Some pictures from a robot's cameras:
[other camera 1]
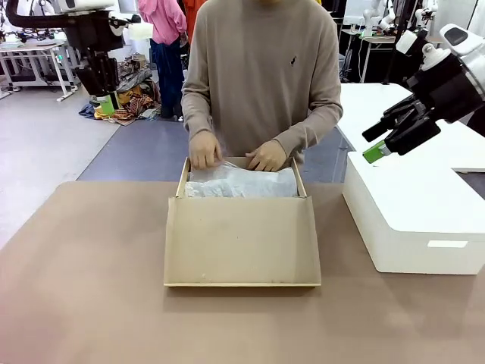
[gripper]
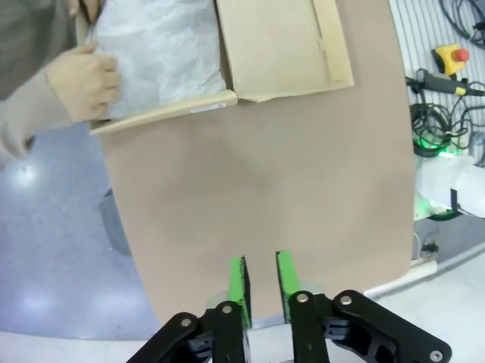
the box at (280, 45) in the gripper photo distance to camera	14.6 inches.
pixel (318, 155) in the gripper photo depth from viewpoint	19.2 inches.
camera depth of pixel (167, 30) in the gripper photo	13.2 inches.
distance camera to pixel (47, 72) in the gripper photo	9.7 inches.
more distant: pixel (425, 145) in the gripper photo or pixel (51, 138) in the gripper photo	Pixel (51, 138) in the gripper photo.
